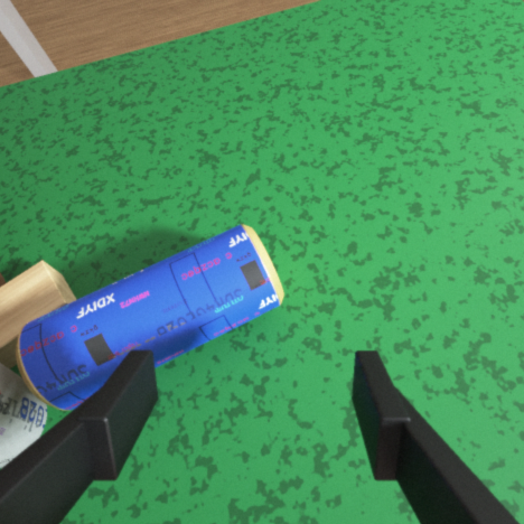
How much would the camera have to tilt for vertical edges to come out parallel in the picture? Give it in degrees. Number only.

58

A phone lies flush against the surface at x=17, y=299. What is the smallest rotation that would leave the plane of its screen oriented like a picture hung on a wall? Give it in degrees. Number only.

90

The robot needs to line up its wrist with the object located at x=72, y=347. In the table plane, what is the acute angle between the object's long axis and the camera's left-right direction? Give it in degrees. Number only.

25

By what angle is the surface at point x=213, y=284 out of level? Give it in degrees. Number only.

29

